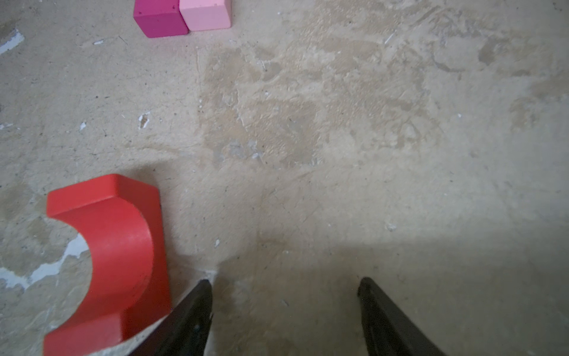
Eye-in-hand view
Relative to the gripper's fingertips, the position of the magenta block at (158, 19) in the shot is higher.
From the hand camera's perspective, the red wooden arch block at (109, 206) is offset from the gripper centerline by 3.8 cm up.
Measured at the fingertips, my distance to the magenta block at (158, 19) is 16.7 cm.
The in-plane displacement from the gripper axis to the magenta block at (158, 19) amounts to 7.7 cm left and 11.4 cm up.
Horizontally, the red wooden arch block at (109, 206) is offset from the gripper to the left.
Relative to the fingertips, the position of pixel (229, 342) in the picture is lower.
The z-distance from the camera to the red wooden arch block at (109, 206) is 8.5 cm.
